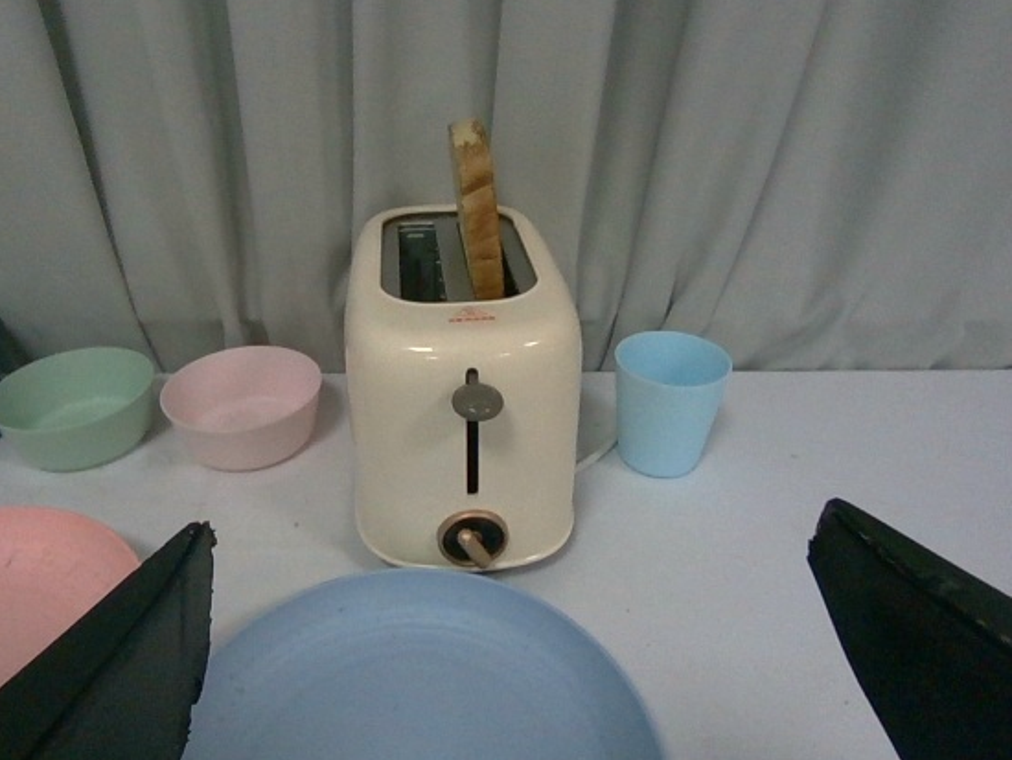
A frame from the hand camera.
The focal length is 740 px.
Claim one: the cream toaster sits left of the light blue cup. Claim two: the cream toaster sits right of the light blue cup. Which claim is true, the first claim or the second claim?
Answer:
The first claim.
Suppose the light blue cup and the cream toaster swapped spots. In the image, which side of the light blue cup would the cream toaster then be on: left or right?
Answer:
Right.
